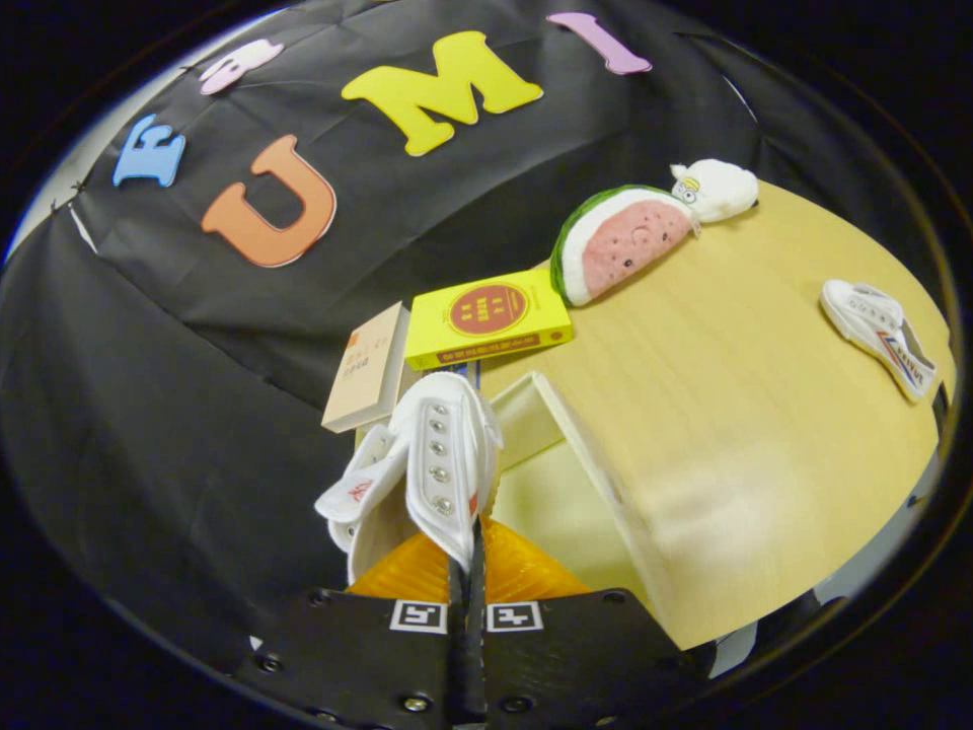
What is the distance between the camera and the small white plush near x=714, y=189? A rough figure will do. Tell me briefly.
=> From the lens, the small white plush near x=714, y=189 is about 37 cm away.
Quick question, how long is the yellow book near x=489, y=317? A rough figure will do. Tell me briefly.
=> At full length, the yellow book near x=489, y=317 measures close to 26 cm.
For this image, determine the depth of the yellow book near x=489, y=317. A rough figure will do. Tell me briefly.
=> From the viewpoint of this photo, the yellow book near x=489, y=317 is 51 cm away.
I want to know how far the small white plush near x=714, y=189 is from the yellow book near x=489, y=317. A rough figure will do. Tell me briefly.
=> Straight-line distance, the small white plush near x=714, y=189 to the yellow book near x=489, y=317: 51 cm.
